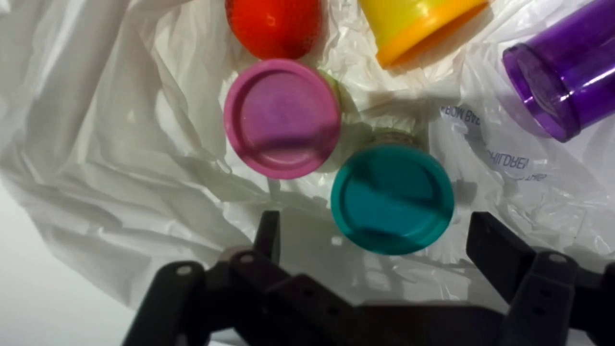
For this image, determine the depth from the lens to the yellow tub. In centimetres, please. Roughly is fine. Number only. 13
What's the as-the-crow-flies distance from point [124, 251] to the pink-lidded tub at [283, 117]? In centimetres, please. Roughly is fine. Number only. 8
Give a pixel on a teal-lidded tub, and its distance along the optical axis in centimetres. [393, 199], 15 cm
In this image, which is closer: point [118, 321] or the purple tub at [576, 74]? purple tub at [576, 74]
